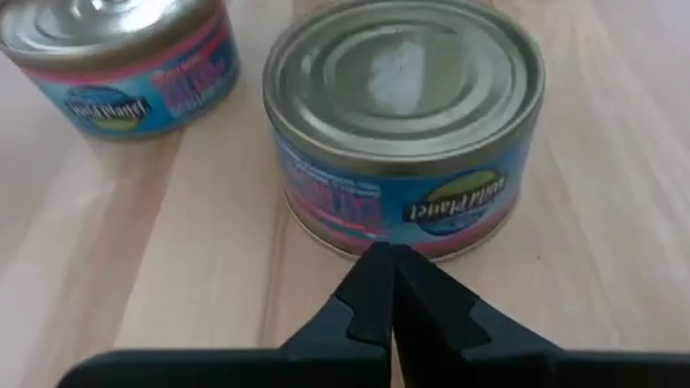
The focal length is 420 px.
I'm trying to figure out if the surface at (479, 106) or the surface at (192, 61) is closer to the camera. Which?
The surface at (479, 106)

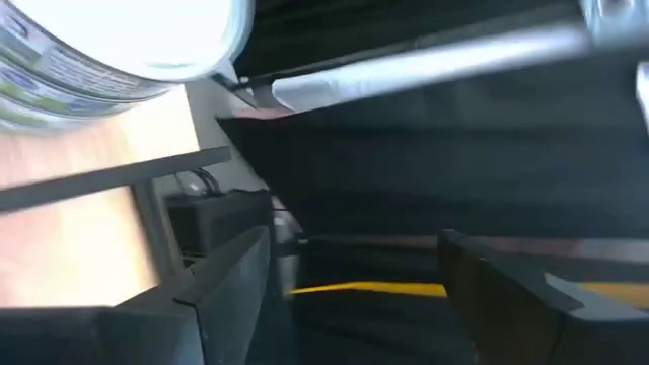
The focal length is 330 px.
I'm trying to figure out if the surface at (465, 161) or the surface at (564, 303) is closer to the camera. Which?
The surface at (564, 303)

